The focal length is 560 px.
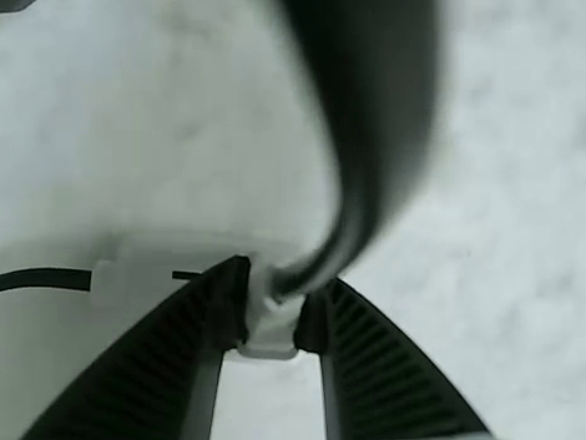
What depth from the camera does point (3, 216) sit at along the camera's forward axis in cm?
15.8

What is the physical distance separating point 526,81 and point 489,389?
8.3cm

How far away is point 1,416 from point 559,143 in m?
0.173

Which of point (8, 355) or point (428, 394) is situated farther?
point (8, 355)

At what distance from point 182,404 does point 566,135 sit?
0.111m

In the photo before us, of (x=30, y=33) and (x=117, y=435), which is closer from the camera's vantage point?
(x=117, y=435)

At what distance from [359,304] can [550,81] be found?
73 millimetres

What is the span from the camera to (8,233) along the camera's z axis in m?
0.159

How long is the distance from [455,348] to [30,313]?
0.393 feet

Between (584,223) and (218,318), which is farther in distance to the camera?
(584,223)

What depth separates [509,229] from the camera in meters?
0.148

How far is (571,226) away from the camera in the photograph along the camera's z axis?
5.76 inches

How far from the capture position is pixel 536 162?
0.144 metres

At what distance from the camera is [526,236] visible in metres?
0.148

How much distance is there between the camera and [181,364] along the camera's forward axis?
10.1 centimetres

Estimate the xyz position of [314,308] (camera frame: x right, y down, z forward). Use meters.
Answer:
(0.005, 0.020, 0.127)

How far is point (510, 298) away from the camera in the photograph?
152 mm

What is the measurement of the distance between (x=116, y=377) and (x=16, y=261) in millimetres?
82

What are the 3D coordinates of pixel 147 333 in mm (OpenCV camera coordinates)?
(-28, 22, 108)

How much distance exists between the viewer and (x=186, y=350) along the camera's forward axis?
0.105m

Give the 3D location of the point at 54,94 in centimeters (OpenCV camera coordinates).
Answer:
(-6.4, -3.4, 15.1)

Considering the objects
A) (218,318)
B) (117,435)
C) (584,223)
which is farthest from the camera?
(584,223)

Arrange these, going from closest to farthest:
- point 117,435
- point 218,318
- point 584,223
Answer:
point 117,435, point 218,318, point 584,223
